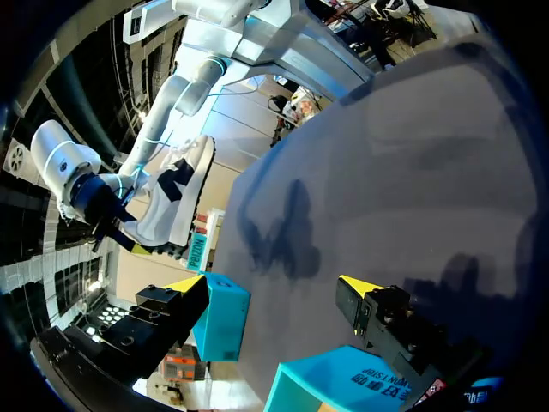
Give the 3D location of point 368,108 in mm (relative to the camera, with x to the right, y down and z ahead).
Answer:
(238, -254, 356)

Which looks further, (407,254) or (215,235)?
(215,235)

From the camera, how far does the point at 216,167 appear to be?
2352mm

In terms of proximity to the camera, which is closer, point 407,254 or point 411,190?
point 407,254

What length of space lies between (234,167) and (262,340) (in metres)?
2.358

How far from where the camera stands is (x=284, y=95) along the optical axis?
271.6 cm

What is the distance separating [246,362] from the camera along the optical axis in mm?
456

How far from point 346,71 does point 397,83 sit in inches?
18.79

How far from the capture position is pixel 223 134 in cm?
244.2

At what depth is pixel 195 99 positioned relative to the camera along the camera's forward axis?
0.507 metres

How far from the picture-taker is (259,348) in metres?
0.436

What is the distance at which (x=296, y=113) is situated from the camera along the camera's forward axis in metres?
2.357

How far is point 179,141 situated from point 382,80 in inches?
85.65

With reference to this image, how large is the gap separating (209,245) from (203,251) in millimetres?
95

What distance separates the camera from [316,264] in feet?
1.246

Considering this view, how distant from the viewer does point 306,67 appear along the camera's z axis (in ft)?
1.976

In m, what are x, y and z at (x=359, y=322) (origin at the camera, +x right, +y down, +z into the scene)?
(0.041, 0.053, 0.066)

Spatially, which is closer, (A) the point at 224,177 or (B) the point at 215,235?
(B) the point at 215,235

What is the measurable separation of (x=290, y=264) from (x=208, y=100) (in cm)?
214.6

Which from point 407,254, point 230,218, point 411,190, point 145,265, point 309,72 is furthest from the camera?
point 145,265

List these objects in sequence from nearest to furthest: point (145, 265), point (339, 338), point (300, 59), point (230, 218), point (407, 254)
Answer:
point (407, 254) → point (339, 338) → point (300, 59) → point (230, 218) → point (145, 265)

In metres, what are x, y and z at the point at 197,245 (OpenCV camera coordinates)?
(-0.813, 0.375, 1.815)

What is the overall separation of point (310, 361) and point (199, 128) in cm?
229.0
